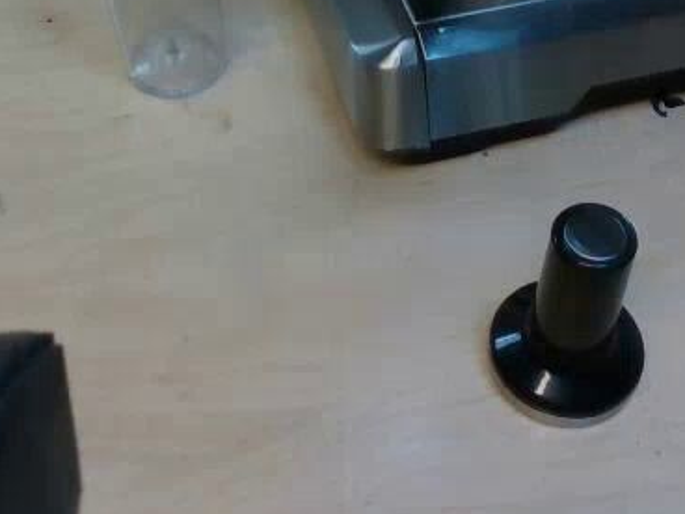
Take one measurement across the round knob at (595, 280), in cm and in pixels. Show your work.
True size ≈ 2.3 cm
Opposite edges: (545, 268), (624, 288)
Size in the image = √((624 - 545)² + (288 - 268)²) = 81 px
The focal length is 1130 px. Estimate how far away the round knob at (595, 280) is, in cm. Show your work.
Depth = focal length × true size / size in the image = 1130 × 2.3 / 81 = 32.1 cm
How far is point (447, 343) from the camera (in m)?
0.375
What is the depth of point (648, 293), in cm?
39.0
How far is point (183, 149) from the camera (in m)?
0.430
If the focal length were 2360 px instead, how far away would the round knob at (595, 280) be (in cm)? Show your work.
Depth = focal length × true size / size in the image = 2360 × 2.3 / 81 = 67.0 cm
